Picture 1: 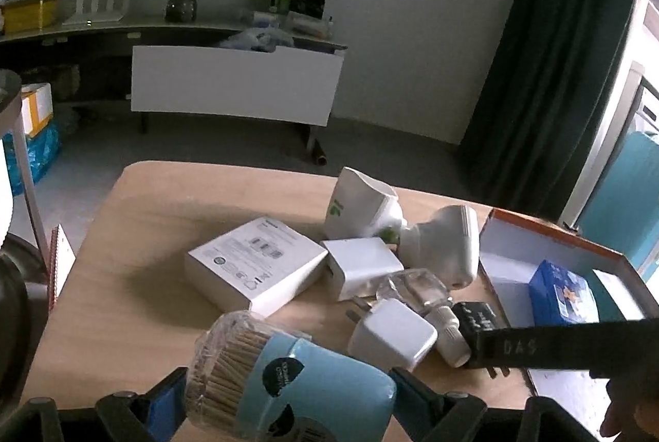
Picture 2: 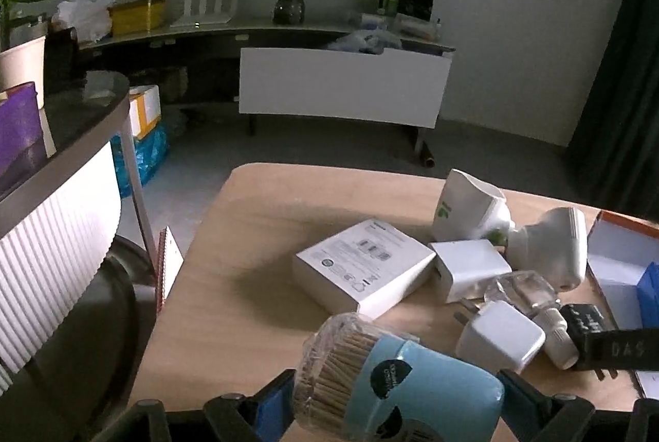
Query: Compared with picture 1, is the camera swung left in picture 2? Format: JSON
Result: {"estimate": "yes"}
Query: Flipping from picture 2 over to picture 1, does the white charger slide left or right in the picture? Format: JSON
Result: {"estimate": "left"}
